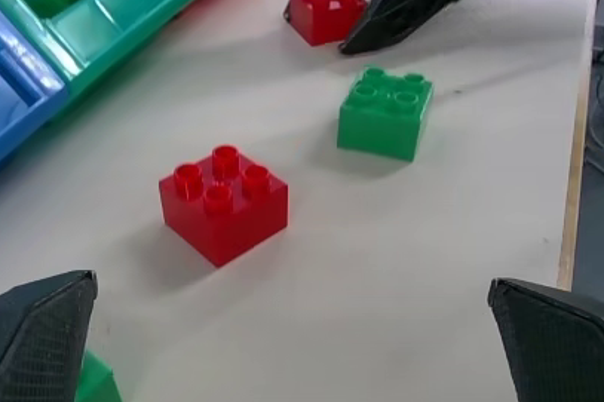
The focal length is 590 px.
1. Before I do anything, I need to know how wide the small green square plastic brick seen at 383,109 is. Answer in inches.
About 1.2 in
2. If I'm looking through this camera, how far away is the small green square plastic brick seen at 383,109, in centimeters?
About 22.8 cm
